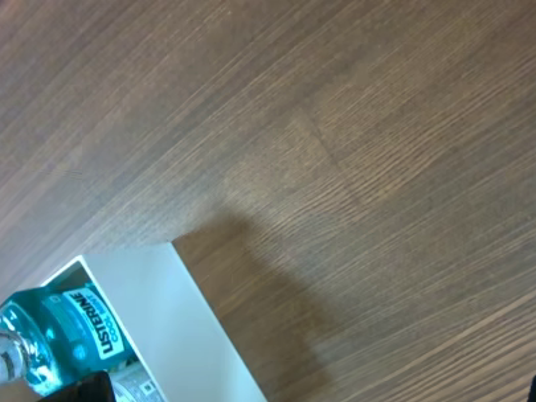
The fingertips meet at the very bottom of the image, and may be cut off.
Q1. Give me the range from the camera to the mouthwash bottle at (52, 336).
A1. 27.1 centimetres

Q2. How far left or right should I steer the arm to line up with the mouthwash bottle at (52, 336)?
A2. left by 17.9 centimetres

